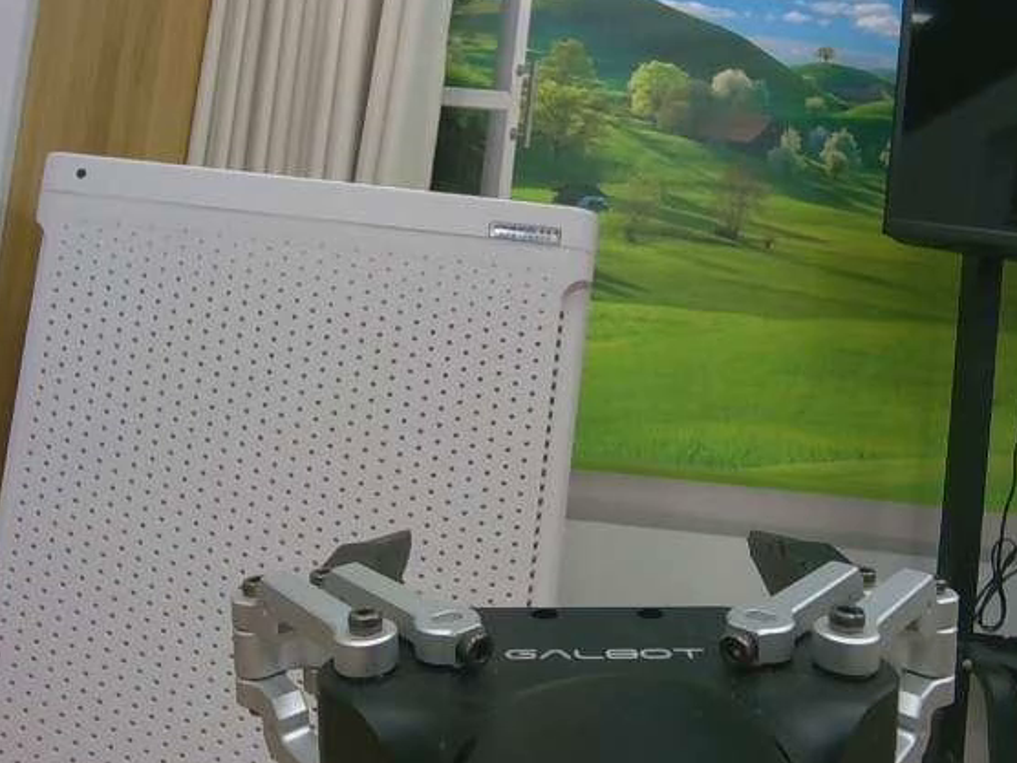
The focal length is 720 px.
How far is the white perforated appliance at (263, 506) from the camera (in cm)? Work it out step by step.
Actual size ≈ 53.0 cm
Edges: (7, 477), (559, 541)
Size in pixels = √((559 − 7)² + (541 − 477)²) = 556 px
Depth = focal length × actual size / size in pixels = 720 × 53.0 / 556 = 68.6 cm
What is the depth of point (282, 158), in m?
1.073
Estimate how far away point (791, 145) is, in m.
1.210
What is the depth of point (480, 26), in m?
1.231
